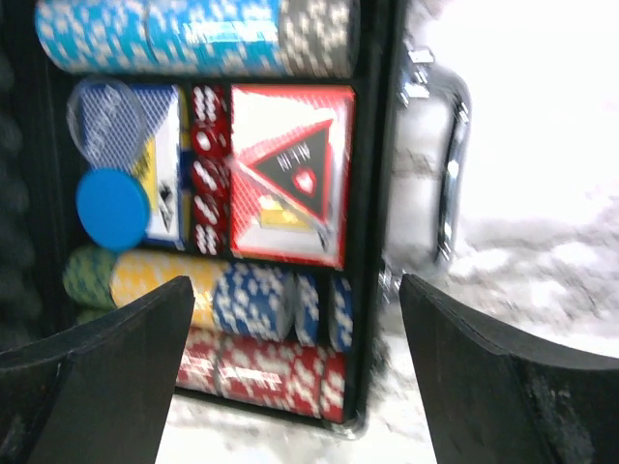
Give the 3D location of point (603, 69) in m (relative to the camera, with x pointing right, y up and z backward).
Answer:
(0.140, 0.080, -0.181)

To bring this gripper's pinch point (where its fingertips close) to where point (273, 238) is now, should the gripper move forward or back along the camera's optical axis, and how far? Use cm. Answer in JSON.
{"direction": "forward", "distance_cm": 6.4}

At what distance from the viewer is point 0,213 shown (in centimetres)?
22.0

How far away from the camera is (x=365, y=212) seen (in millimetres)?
182

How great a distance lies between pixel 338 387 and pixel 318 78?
0.161 meters

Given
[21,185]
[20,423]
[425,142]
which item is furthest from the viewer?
[21,185]

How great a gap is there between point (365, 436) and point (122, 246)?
20.4 centimetres

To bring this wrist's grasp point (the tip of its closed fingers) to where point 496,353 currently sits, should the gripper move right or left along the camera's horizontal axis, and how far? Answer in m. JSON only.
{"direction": "right", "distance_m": 0.042}

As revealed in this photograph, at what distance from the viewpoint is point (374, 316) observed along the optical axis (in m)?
0.198

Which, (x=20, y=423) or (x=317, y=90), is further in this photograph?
(x=317, y=90)

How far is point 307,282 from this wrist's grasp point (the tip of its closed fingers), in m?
0.058

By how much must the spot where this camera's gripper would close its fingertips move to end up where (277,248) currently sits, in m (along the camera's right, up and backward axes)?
(-0.014, 0.011, -0.065)

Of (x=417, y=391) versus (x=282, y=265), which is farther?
(x=417, y=391)

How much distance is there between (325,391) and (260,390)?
0.037 m

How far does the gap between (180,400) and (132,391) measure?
224 mm

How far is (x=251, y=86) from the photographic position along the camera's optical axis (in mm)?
198

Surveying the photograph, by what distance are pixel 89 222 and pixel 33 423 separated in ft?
0.655

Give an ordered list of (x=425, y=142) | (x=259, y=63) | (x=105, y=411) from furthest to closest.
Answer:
(x=425, y=142)
(x=259, y=63)
(x=105, y=411)

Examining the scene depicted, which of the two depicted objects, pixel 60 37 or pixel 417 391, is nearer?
pixel 60 37

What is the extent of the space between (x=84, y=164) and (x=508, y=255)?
0.258m

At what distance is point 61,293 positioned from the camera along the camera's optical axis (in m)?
0.243

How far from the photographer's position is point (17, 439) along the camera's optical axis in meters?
0.062

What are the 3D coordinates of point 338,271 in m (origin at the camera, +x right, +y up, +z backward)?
(0.015, -0.020, -0.208)

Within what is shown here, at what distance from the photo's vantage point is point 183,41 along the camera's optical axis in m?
0.183

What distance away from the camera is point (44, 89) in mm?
215

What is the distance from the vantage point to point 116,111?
0.710 ft

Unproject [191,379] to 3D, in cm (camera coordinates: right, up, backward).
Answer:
(-7.2, -8.7, -22.5)
